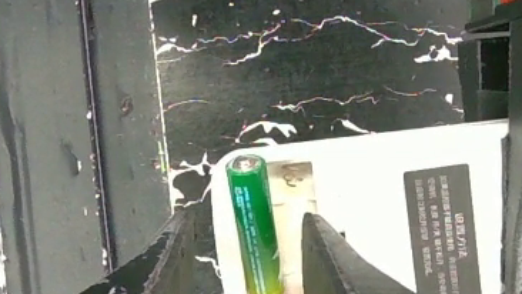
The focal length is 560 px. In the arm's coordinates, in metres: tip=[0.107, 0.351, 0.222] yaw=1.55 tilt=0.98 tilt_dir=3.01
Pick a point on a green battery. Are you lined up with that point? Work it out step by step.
Green battery: at (247, 173)
Where the gripper would land if lowered straight down: (251, 227)
Gap right in the image ≈ -0.003 m
Gap up in the image ≈ 0.014 m
Image right, in the arm's axes = (cos(yaw), sin(yaw)) = (cos(1.55), sin(1.55)) = (0.021, 1.000)
Image up, in the arm's axes = (-sin(yaw), cos(yaw)) = (-1.000, 0.021)
Move = gap right × image right + gap up × image up = -0.003 × (0.021, 1.000) + 0.014 × (-1.000, 0.021) = (-0.014, -0.003) m
Goal = tip + move = (0.107, 0.351) + (-0.014, -0.003) = (0.093, 0.348) m
Distance to move = √((-0.014)² + (-0.003)²) = 0.014 m
Lined up (within 0.02 m)? 0.014 < 0.02, so yes
